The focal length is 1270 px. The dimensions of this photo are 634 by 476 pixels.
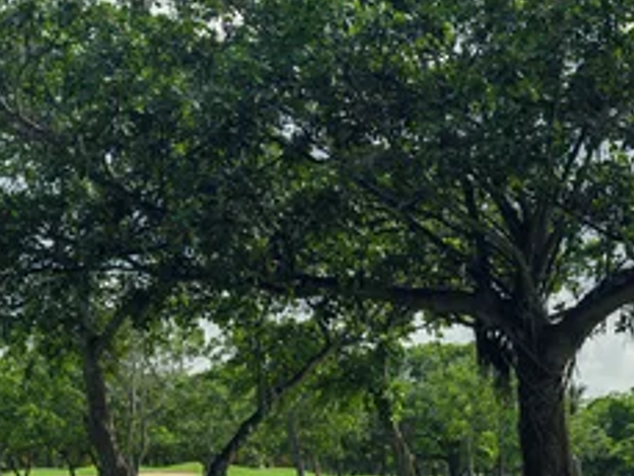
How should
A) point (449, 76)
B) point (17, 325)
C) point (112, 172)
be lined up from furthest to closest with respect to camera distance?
1. point (17, 325)
2. point (112, 172)
3. point (449, 76)

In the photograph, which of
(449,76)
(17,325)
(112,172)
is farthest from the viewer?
(17,325)

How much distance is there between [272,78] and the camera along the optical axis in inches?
776

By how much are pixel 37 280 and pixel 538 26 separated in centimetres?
1222

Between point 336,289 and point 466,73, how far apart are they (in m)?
6.24

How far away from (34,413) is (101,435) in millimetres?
26791

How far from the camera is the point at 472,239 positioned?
24.1m

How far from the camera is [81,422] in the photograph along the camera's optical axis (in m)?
61.5

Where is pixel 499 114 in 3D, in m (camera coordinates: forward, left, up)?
(19.07, -2.76, 1.86)

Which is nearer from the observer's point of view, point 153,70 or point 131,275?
point 153,70

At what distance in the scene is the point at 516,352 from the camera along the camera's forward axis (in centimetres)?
2527

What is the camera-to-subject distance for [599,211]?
76.2ft

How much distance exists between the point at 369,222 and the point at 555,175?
437 centimetres

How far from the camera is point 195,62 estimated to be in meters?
20.9

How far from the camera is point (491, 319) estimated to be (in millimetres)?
25168

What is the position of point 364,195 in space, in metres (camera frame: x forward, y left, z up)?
(22.22, -0.82, 0.76)

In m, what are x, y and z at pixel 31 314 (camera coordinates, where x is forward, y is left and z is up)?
(26.33, 5.91, -1.57)

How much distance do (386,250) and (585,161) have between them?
20.0 ft

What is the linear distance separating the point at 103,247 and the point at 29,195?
207cm

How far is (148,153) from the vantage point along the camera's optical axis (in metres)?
21.0

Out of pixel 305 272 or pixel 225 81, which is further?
pixel 305 272

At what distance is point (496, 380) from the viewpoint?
87.1 ft

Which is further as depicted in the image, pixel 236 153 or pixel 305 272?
pixel 305 272
